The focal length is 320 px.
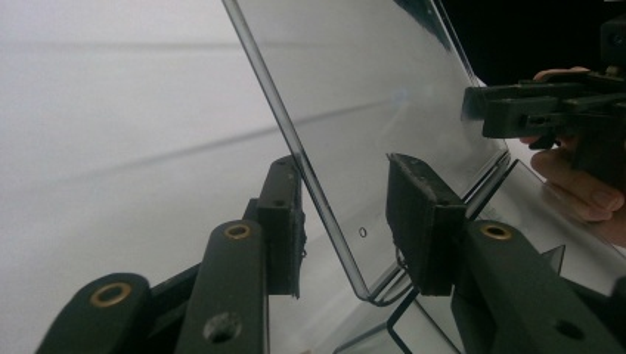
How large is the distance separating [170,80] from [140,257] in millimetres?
104

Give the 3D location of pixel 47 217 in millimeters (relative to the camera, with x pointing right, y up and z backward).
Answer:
(-89, -14, -106)

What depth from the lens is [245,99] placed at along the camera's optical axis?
195 mm

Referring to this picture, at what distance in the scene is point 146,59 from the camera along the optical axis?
0.177m

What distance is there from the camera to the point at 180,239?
123mm

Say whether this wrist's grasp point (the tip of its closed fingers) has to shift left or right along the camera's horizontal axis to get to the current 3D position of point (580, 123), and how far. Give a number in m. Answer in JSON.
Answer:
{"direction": "right", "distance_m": 0.157}

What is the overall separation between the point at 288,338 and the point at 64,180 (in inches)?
3.96

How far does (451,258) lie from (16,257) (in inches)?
4.84

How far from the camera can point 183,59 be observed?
19.1 cm

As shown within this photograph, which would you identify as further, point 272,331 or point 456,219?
point 272,331

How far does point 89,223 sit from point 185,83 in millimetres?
97

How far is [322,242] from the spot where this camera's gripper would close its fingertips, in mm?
51

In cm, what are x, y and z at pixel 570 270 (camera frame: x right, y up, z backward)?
(17.3, -6.3, -21.3)

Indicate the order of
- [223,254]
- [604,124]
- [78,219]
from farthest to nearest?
[604,124] > [78,219] > [223,254]

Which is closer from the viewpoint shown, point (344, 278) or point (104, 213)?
point (104, 213)

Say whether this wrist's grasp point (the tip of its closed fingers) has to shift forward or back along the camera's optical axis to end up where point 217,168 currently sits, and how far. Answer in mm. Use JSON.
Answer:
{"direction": "forward", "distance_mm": 40}

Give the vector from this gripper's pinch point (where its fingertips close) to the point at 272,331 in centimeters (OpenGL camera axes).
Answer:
(-2.5, -5.5, -0.6)

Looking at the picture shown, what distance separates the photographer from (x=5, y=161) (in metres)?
0.111

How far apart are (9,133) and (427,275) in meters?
0.151

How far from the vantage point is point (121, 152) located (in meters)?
0.134

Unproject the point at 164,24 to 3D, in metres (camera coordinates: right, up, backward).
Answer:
(-0.096, 0.098, -0.205)

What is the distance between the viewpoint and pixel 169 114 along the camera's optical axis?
0.159 m

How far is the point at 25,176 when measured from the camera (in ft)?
0.365

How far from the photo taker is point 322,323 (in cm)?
12.7

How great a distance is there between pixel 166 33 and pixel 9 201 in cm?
13.7

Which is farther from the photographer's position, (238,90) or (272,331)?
(238,90)

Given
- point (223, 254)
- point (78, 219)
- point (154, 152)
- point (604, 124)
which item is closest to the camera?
point (223, 254)
